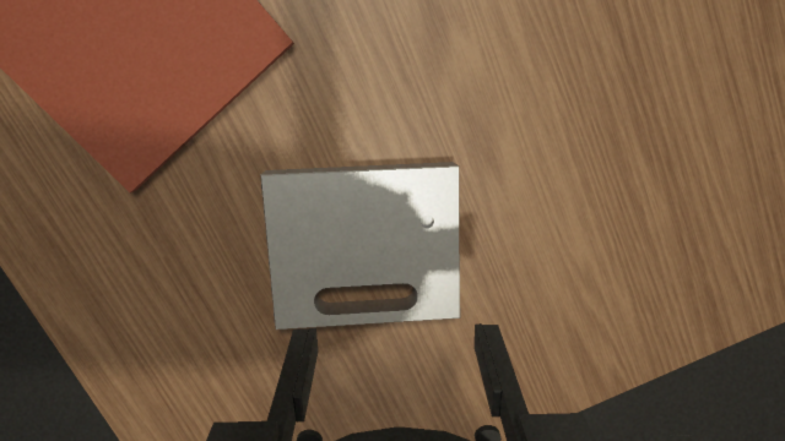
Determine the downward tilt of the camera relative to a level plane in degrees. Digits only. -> 76
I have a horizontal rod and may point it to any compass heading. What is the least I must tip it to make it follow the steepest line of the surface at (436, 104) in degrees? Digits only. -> 0
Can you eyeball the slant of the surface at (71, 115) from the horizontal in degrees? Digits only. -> 0
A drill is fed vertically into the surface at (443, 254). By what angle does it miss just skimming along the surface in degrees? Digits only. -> 90
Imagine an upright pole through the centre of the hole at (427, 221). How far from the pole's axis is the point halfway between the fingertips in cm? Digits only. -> 3
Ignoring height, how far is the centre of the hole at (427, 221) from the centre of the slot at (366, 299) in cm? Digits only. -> 4
